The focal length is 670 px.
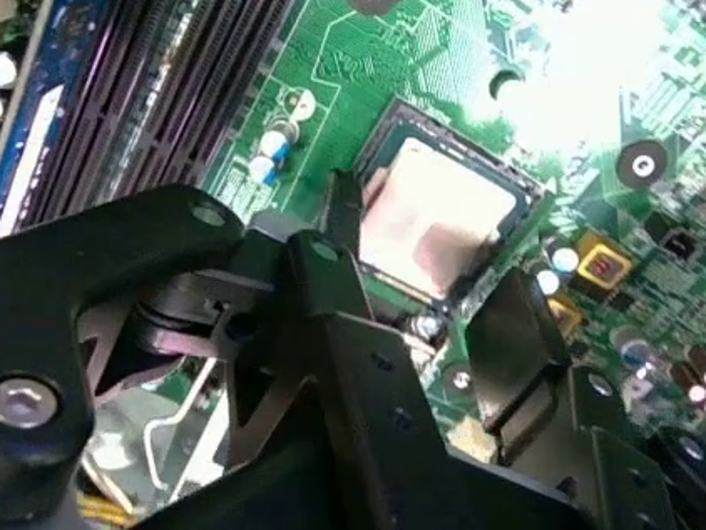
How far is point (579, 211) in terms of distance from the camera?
0.162 metres

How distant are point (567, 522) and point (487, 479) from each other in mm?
12

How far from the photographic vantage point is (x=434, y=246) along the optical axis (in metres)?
0.161

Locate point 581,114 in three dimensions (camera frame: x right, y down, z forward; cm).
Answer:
(5.2, -3.4, 15.0)

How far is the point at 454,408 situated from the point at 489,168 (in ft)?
0.247

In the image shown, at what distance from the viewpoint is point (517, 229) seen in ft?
0.527

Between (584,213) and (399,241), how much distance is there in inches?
1.83

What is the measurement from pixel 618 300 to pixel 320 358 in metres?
0.113

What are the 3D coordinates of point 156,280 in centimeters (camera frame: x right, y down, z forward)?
(-2.8, 0.2, 9.6)

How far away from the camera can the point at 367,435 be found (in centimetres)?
7.5

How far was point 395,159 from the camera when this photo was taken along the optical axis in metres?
0.151

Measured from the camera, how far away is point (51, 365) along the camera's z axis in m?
0.071

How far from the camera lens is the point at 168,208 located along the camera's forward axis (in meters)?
0.107

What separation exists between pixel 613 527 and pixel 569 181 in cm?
9.6

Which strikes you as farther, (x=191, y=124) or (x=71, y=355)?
(x=191, y=124)

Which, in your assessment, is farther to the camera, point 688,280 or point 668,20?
point 688,280

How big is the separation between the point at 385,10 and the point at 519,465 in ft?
0.312

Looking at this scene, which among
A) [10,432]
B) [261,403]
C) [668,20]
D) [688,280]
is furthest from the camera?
[688,280]

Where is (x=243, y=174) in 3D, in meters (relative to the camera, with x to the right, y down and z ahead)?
(-0.026, -0.021, 0.159)

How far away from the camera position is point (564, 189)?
0.159 metres

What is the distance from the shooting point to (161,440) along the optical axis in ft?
0.641

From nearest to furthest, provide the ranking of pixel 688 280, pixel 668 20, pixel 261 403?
1. pixel 261 403
2. pixel 668 20
3. pixel 688 280

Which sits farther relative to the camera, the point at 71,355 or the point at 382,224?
the point at 382,224
